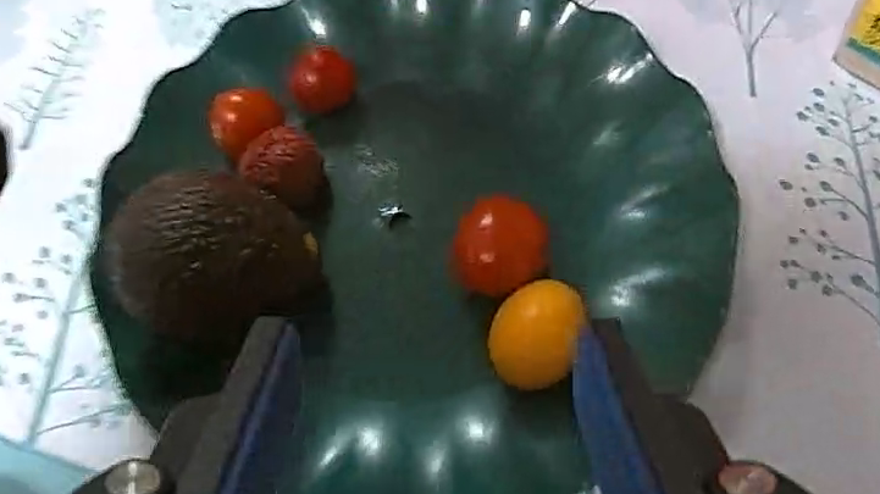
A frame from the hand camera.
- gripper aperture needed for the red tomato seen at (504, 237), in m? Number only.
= 0.032
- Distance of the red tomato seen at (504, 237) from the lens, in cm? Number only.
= 24.3
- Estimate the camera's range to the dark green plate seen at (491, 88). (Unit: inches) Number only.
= 12.3
